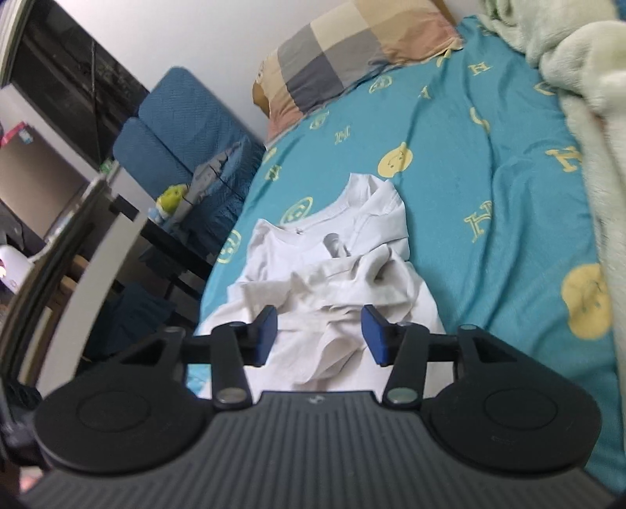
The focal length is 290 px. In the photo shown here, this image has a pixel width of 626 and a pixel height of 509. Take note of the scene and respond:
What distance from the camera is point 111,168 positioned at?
1.549m

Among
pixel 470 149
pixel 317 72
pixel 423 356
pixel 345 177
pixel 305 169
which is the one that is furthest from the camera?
pixel 317 72

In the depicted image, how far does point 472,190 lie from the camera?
1.038 ft

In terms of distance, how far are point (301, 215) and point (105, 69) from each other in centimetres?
161.9

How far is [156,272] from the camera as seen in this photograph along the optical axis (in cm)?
142.6

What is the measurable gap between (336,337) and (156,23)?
149.0 centimetres

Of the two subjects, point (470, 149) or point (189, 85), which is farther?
point (189, 85)

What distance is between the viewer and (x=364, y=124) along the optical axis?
1.929 ft

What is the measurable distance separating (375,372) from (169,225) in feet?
4.037

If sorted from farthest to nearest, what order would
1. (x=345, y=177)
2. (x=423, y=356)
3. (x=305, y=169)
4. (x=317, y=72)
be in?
(x=317, y=72) > (x=305, y=169) > (x=345, y=177) > (x=423, y=356)

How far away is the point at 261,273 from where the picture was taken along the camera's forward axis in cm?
43.4

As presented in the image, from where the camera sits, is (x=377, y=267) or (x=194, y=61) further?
(x=194, y=61)

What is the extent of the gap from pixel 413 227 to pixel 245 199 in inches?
34.28

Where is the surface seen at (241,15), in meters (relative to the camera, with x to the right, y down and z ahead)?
(-0.317, -0.947, 0.903)

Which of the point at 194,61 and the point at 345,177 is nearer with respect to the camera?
the point at 345,177

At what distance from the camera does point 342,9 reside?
760 millimetres

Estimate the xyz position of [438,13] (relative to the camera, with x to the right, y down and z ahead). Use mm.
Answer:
(377, -720, 639)

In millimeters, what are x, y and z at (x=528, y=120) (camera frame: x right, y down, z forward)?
(306, -178, 311)

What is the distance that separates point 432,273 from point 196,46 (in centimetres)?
135.1

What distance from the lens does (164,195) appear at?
1.226m

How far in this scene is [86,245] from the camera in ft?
2.269

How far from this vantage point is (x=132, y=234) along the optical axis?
0.764m

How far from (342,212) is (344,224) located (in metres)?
0.027
